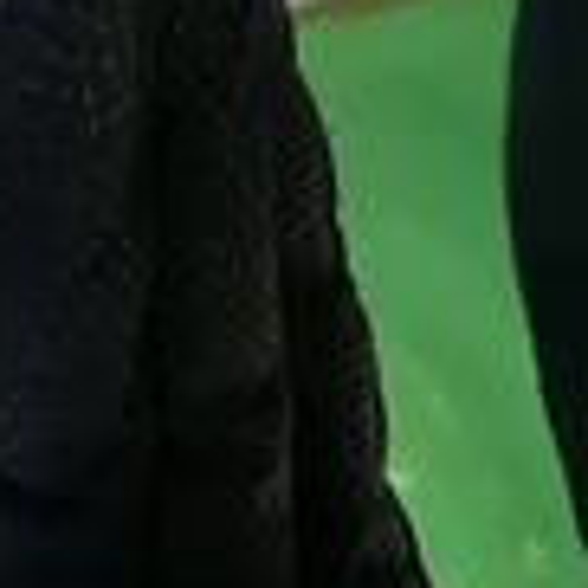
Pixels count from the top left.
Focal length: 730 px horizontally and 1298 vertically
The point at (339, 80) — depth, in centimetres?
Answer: 124.2 centimetres
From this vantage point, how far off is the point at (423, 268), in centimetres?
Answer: 124.7 centimetres
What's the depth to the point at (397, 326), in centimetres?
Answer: 125.3 centimetres
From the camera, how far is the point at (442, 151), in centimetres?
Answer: 123.8 centimetres
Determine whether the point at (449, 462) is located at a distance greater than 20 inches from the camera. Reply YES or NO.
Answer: YES
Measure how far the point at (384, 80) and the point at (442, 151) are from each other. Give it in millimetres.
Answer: 110 millimetres
